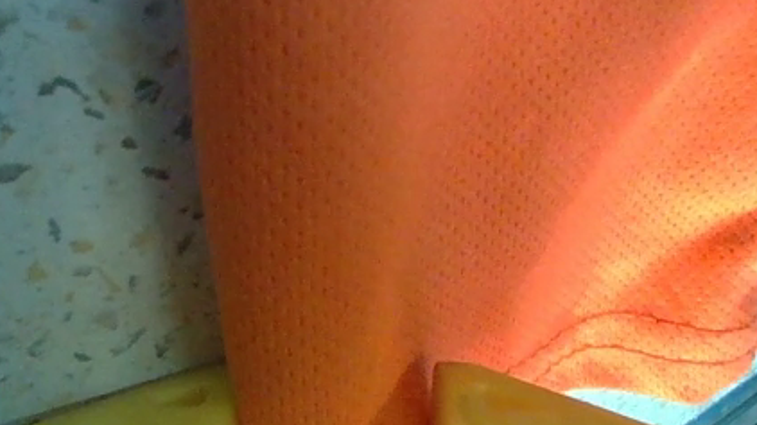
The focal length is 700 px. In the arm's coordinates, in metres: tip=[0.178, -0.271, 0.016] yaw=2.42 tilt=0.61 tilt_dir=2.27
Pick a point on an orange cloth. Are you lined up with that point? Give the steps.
Orange cloth: at (548, 22)
Going straight down, the gripper lands at: (344, 398)
Gap right in the picture ≈ 0.032 m
Gap up in the picture ≈ 0.045 m
Picture right, in the arm's axes = (cos(yaw), sin(yaw)) = (cos(2.42), sin(2.42)) = (-0.751, 0.661)
Picture up, in the arm's axes = (-sin(yaw), cos(yaw)) = (-0.661, -0.751)
Move = gap right * picture right + gap up * picture up = 0.032 * (-0.751, 0.661) + 0.045 * (-0.661, -0.751) = (-0.054, -0.013) m
Goal = tip + move = (0.178, -0.271) + (-0.054, -0.013) = (0.124, -0.284) m
Distance to move = sqrt((-0.054)^2 + (-0.013)^2) = 0.056 m
Lined up (within 0.02 m)? 0.056 >= 0.02, so no
